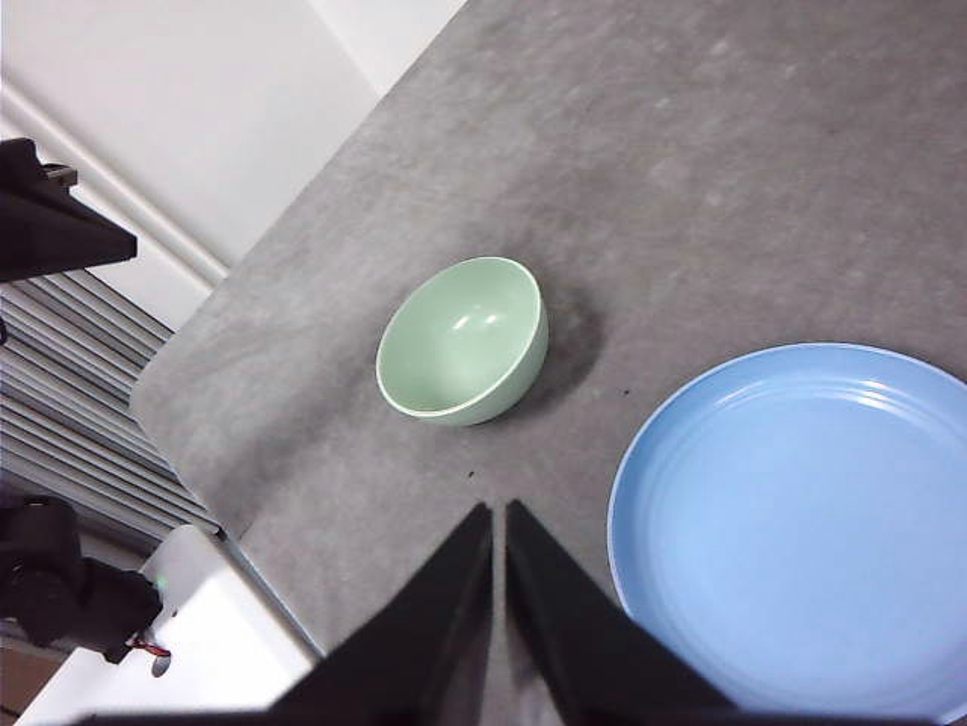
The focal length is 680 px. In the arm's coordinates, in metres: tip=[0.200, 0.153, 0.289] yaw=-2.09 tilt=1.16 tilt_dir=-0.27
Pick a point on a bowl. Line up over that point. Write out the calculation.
Bowl: at (461, 339)
Where the gripper would land: below the image
Offset right in the image ≈ -0.171 m
Offset up in the image ≈ 0.325 m
Image right, in the arm's axes = (cos(yaw), sin(yaw)) = (cos(-2.09), sin(-2.09)) = (-0.496, -0.868)
Image up, in the arm's axes = (-sin(yaw), cos(yaw)) = (0.868, -0.496)
Move = offset right × image right + offset up × image up = -0.171 × (-0.496, -0.868) + 0.325 × (0.868, -0.496) = (0.367, -0.013) m
Target = tip + move = (0.200, 0.153) + (0.367, -0.013) = (0.567, 0.140) m
Length of the move = √(0.367² + (-0.013)²) = 0.367 m
Lined up before the move (within 0.02 m)? 0.367 ≥ 0.02, so no
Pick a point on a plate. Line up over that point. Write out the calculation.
Plate: at (803, 521)
Where the gripper would land: below the image
Offset right in the image ≈ 0.036 m
Offset up in the image ≈ 0.114 m
Image right, in the arm's axes = (cos(yaw), sin(yaw)) = (cos(-2.09), sin(-2.09)) = (-0.496, -0.868)
Image up, in the arm's axes = (-sin(yaw), cos(yaw)) = (0.868, -0.496)
Move = offset right × image right + offset up × image up = 0.036 × (-0.496, -0.868) + 0.114 × (0.868, -0.496) = (0.081, -0.088) m
Target = tip + move = (0.200, 0.153) + (0.081, -0.088) = (0.281, 0.065) m
Length of the move = √(0.081² + (-0.088)²) = 0.120 m
Lined up before the move (within 0.02 m)? 0.120 ≥ 0.02, so no
